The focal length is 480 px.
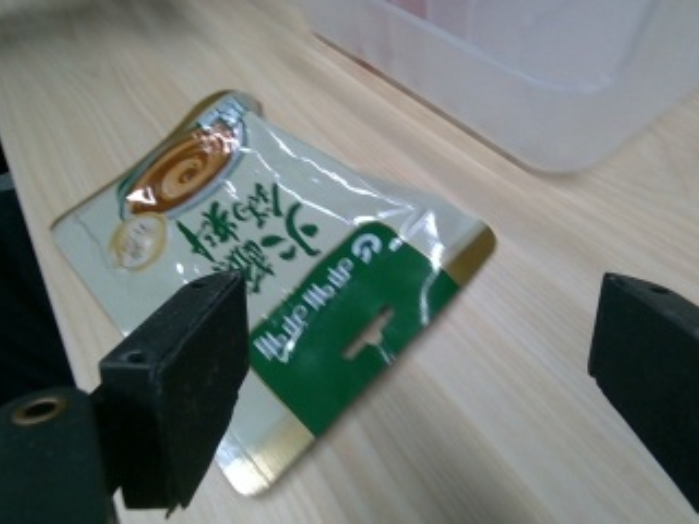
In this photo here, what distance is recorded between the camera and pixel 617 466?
13.2 cm

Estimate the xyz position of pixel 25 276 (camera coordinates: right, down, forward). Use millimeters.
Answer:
(-199, 9, 300)

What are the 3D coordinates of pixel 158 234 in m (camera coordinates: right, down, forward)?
(-0.082, -0.012, 0.209)

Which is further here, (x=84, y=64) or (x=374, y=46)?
(x=84, y=64)

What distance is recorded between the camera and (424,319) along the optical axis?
6.56 inches

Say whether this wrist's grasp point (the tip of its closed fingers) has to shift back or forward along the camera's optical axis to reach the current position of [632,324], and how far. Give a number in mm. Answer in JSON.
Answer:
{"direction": "back", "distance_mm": 29}

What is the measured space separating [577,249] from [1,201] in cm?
36.5

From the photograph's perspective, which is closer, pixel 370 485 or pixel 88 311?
pixel 370 485

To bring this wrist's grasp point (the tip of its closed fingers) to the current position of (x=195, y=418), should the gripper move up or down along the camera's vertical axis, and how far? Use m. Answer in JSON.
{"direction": "down", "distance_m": 0.017}

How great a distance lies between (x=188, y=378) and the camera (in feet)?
0.235

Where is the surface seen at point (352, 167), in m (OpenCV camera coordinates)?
(0.002, -0.045, 0.227)

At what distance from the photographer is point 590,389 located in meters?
0.146

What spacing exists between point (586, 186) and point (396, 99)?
10.9 centimetres

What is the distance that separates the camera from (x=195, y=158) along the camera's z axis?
0.228 metres

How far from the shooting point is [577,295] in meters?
0.165

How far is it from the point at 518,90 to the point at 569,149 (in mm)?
31

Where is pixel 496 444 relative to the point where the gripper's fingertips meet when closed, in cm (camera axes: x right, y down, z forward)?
(3.0, 4.9, 3.0)

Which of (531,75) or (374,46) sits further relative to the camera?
(374,46)

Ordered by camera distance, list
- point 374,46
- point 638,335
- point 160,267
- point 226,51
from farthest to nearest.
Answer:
1. point 226,51
2. point 374,46
3. point 160,267
4. point 638,335

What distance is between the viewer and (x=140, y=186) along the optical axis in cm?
22.4

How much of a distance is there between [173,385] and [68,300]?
172mm

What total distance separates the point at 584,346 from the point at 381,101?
0.162 meters

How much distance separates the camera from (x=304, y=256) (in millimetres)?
192

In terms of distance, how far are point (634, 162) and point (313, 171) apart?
138 mm

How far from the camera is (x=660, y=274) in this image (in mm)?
164

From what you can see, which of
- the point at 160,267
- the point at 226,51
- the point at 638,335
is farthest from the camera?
the point at 226,51

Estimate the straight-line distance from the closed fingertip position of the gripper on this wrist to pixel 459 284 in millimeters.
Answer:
67
